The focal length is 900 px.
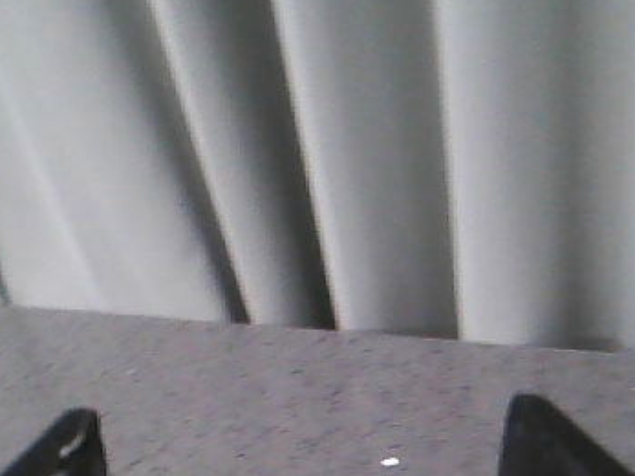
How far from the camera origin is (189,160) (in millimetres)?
576

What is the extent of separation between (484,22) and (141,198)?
0.252 metres

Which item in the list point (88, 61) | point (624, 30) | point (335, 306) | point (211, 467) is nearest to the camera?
point (624, 30)

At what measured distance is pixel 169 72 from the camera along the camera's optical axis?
21.60 inches

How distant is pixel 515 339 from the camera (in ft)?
1.751

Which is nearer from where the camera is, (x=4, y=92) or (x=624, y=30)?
(x=624, y=30)

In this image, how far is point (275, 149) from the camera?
0.553 metres

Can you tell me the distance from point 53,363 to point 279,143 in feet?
0.711

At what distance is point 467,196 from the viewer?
48.9 centimetres

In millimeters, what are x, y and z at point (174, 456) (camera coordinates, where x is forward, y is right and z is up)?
(503, -79, -121)

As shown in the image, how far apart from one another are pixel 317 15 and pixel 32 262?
0.310 meters

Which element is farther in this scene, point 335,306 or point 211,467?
point 335,306

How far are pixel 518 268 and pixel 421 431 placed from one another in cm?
10.9

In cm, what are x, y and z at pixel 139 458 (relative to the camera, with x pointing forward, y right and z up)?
(50.7, -10.0, -12.4)

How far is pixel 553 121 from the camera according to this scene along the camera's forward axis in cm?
47.7

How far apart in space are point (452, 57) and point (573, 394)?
0.187 m

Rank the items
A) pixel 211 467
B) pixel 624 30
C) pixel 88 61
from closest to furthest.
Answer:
pixel 624 30 → pixel 211 467 → pixel 88 61

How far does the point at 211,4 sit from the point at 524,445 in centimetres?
43.0

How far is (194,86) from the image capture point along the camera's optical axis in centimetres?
51.3

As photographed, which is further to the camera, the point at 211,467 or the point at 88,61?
the point at 88,61

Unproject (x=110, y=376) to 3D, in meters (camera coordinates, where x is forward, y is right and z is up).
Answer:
(0.581, -0.133, -0.089)

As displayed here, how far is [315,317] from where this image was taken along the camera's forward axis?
617 millimetres

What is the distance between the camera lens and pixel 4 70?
21.73 inches
